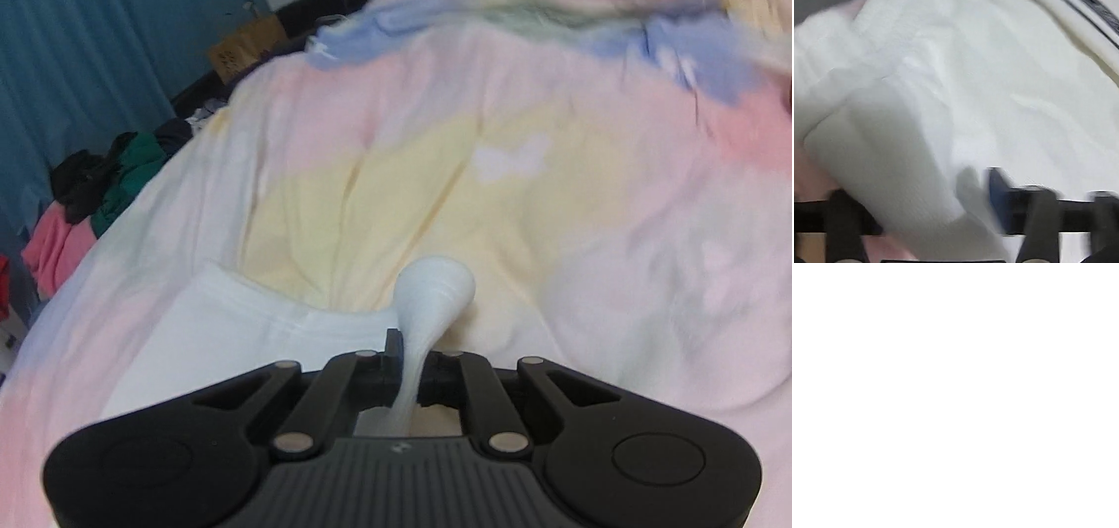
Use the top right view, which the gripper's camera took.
| point (1056,37) depth from viewpoint (millimeters) | 320 |
| viewer distance to point (1052,19) (millimeters) | 327 |
| point (1032,34) camera depth (millimeters) | 305 |
